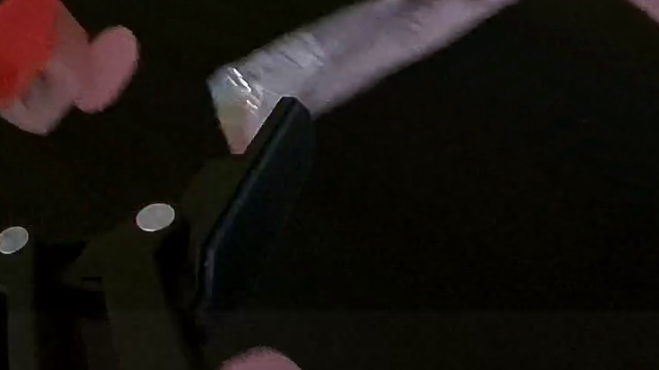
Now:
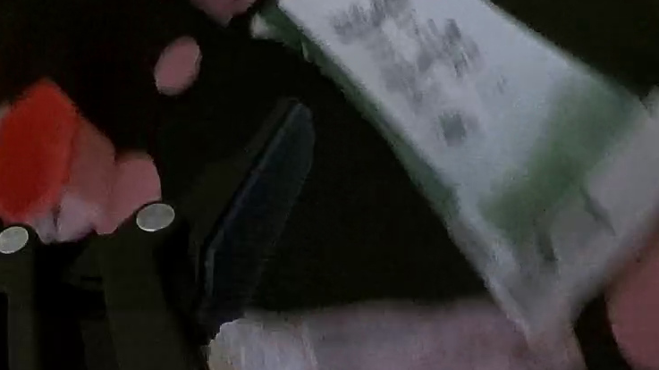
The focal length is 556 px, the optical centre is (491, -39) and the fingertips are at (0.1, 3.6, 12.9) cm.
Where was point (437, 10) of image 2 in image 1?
out of view
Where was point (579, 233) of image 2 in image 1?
out of view
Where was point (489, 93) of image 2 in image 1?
out of view
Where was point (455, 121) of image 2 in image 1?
out of view
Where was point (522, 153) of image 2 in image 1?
out of view
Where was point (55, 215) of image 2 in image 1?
[41, 78]
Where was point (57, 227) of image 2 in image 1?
[43, 104]
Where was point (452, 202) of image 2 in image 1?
out of view
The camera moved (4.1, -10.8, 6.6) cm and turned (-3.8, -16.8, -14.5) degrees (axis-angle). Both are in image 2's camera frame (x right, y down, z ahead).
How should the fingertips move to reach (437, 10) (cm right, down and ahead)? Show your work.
Match in image 1: out of view, so can't triangulate
Depth ~ 18.8 cm
Right of the camera = (x - centre x) * depth / focal length = (437 - 491) * 18.8 / 556 = -1.8 cm
Down from the camera = (y - centre y) * depth / focal length = (10 - (-39)) * 18.8 / 556 = 1.7 cm
From the fingertips = (right, down, depth) - fingertips = (-1.8, 1.7, 18.8) - (0.1, 3.6, 12.9) = (-1.9, -1.9, 5.9) cm
Would the fingertips close on that exact spot? no
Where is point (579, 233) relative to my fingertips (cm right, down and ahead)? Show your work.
Match in image 1: out of view, so can't triangulate
Depth ~ 13.7 cm
Right of the camera ~ 2.4 cm
Down from the camera ~ 7.4 cm
From the fingertips = (right, down, depth) - fingertips = (2.4, 7.4, 13.7) - (0.1, 3.6, 12.9) = (2.3, 3.8, 0.8) cm
Would the fingertips close on that exact spot? no
